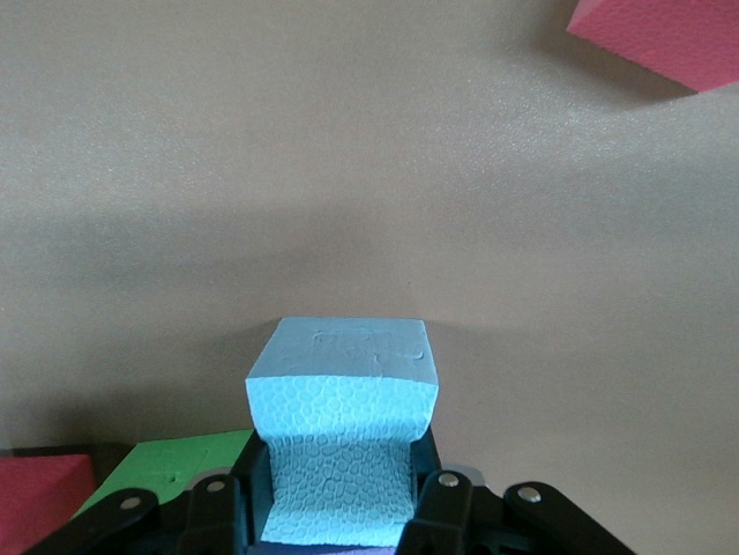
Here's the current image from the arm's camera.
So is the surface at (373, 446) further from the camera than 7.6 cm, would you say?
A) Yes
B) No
A)
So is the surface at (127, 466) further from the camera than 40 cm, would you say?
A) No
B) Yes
A)
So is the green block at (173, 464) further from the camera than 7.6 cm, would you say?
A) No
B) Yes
B)
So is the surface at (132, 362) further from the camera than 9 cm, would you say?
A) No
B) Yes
B)
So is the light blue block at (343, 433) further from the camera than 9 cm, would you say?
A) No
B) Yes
B)
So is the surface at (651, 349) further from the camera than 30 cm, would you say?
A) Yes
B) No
B)
